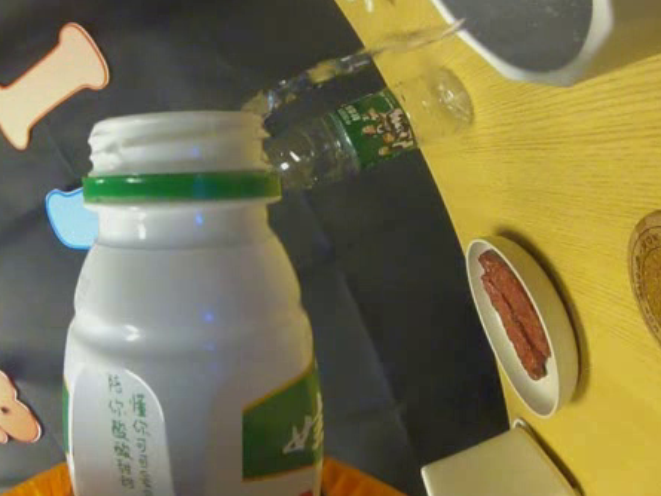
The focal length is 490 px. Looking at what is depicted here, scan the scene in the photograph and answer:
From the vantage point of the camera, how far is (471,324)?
0.784 metres

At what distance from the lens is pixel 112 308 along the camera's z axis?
7.9 cm

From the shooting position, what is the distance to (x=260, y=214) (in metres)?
0.090

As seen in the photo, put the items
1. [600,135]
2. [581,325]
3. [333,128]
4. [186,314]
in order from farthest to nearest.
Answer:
[333,128], [581,325], [600,135], [186,314]

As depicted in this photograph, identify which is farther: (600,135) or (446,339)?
(446,339)

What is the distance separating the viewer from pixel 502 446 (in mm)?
526

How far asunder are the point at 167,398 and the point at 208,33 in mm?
797

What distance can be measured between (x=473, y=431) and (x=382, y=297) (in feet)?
1.085

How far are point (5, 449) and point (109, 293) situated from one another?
128.3 centimetres

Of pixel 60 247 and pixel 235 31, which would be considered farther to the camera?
pixel 60 247

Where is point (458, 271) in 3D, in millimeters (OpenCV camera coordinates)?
(210, 41, 778)

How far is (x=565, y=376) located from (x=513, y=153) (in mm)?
198

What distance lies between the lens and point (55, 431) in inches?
35.51

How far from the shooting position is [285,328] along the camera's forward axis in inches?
3.53

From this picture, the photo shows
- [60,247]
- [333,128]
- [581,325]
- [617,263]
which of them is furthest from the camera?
[60,247]

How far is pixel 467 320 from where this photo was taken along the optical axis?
2.572ft

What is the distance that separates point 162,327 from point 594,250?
28.5 centimetres

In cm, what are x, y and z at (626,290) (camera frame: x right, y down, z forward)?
(18.1, 2.6, 25.3)

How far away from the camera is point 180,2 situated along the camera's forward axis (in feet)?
2.314

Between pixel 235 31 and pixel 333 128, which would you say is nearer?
pixel 333 128

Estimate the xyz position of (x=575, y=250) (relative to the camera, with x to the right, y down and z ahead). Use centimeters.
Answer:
(17.4, 0.0, 31.2)

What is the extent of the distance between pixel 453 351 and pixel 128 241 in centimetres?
77.5

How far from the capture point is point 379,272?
786 mm
